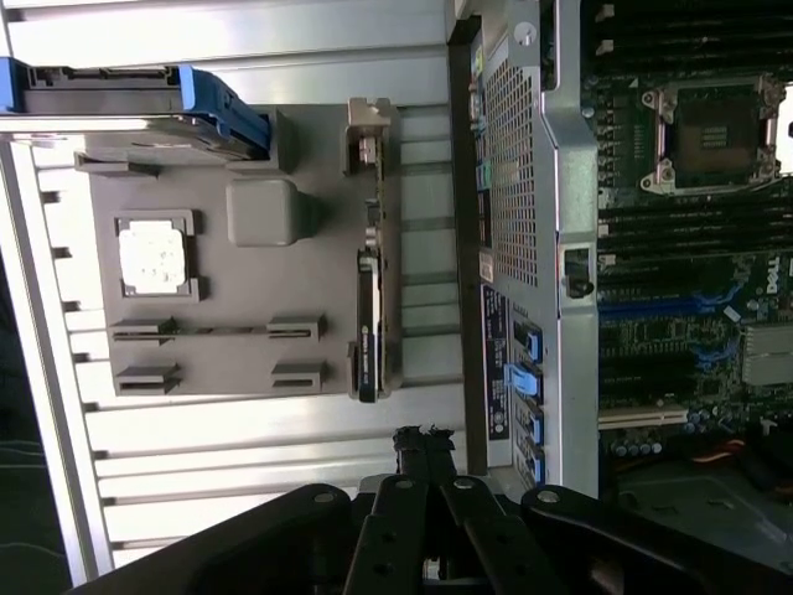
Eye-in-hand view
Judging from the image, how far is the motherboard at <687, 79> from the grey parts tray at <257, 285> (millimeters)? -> roughly 328mm
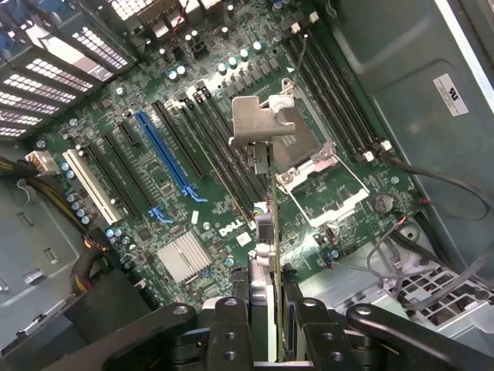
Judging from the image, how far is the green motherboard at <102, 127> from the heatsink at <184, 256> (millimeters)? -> roughly 159mm
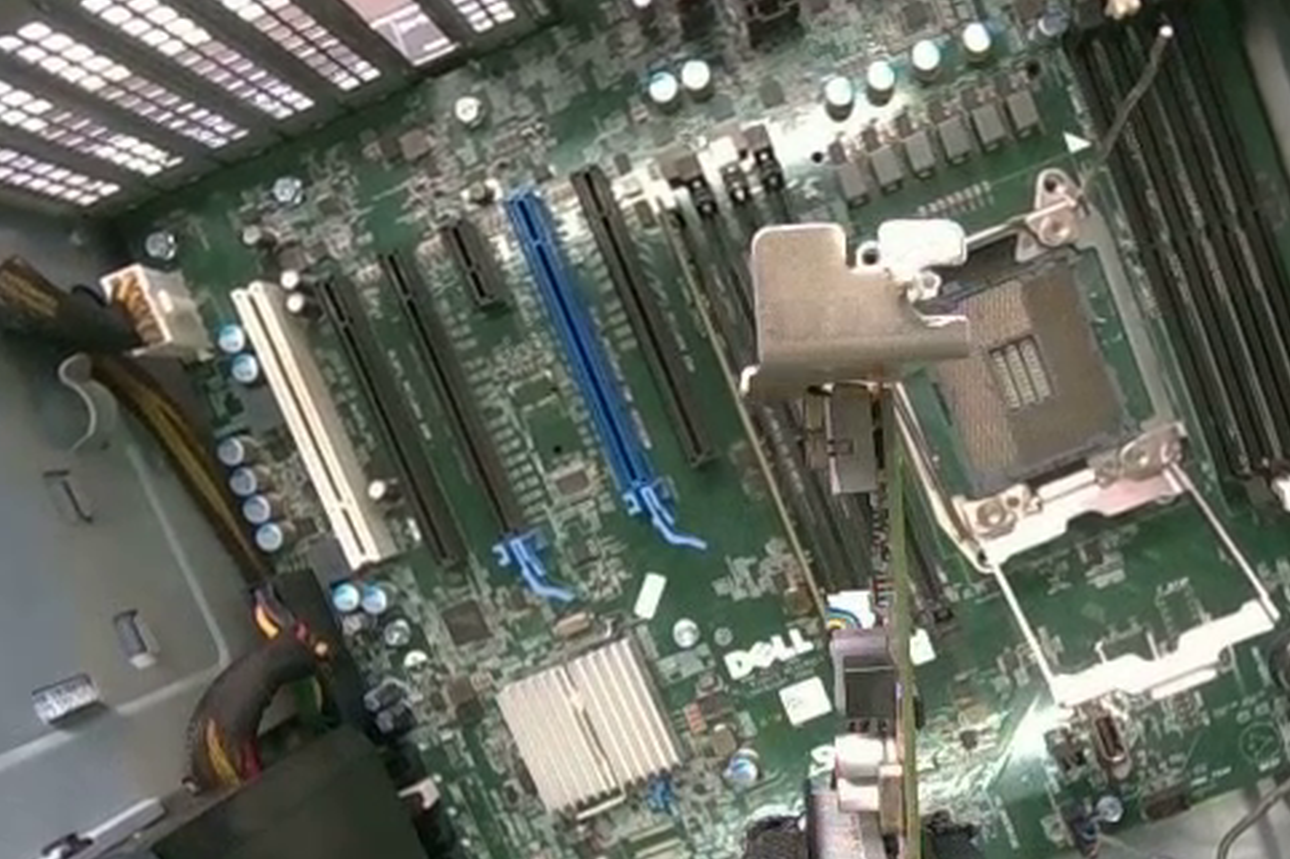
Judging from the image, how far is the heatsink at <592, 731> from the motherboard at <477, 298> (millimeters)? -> roughly 131mm
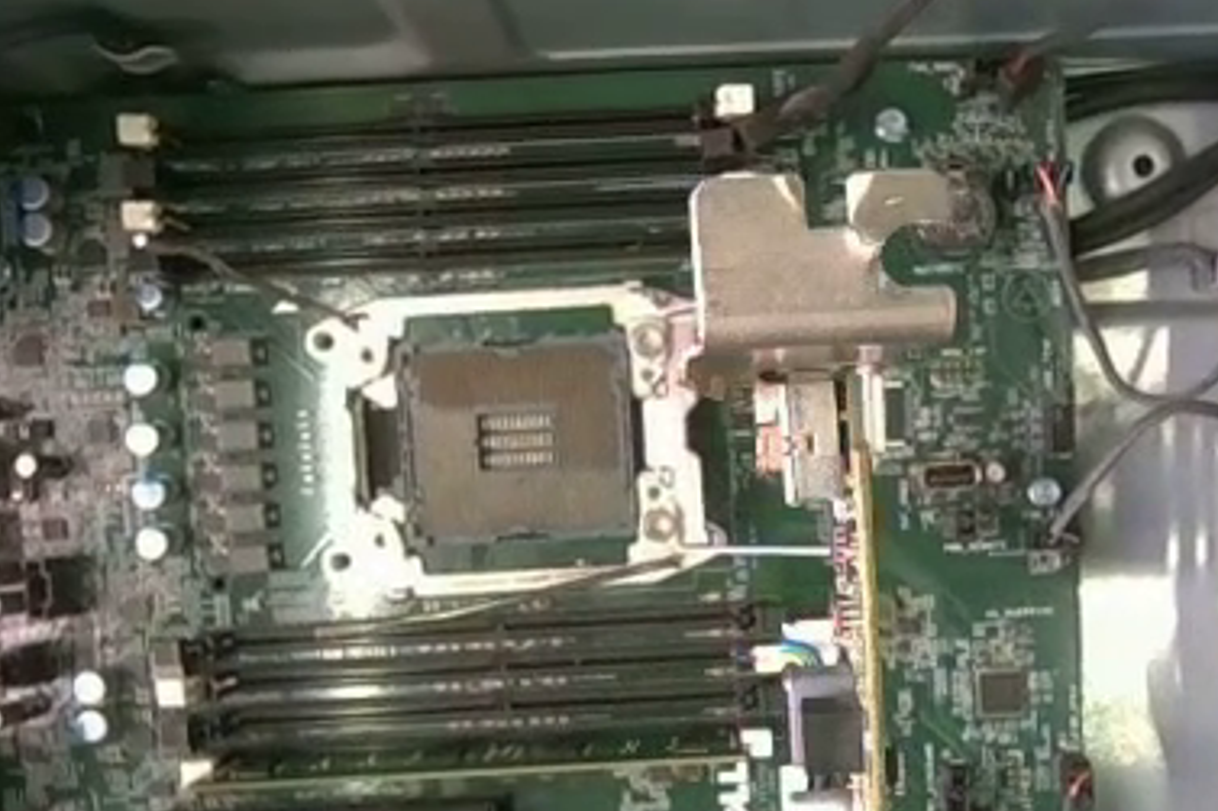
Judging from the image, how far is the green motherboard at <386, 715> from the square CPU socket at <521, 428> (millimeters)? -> roughly 81mm
